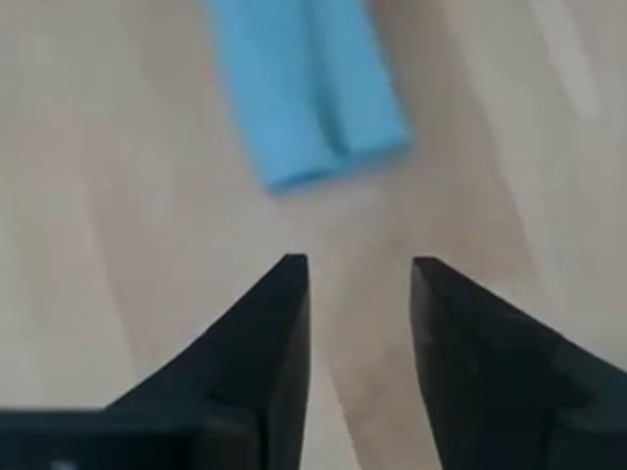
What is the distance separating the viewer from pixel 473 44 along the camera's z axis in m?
0.250

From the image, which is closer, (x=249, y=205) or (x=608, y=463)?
(x=608, y=463)

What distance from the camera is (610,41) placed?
23.8cm

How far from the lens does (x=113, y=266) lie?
29.1cm

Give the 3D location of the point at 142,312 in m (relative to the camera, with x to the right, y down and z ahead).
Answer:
(-0.080, 0.036, 0.290)

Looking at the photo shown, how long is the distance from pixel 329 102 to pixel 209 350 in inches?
7.35

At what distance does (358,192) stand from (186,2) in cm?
11.7

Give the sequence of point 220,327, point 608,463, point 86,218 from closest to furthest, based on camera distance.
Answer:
point 608,463 → point 220,327 → point 86,218

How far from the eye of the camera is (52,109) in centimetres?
29.4

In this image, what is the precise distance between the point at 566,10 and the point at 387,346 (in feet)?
0.499

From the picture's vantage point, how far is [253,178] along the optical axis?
274 millimetres

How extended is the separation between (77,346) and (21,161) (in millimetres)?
95

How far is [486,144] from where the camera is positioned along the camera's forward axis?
25.1 cm

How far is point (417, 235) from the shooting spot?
25.9 centimetres

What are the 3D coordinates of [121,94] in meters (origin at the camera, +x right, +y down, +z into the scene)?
(-0.090, -0.066, 0.286)

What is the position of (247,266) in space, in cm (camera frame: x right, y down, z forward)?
(-3.0, 1.4, 27.7)

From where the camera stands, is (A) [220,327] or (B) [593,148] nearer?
(A) [220,327]

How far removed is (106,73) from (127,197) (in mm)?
60

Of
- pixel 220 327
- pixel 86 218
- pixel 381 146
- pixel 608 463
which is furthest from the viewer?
pixel 86 218

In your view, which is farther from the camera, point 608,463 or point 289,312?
point 289,312

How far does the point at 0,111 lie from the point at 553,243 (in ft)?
0.861

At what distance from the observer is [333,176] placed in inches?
10.36

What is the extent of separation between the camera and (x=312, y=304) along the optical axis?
271 mm
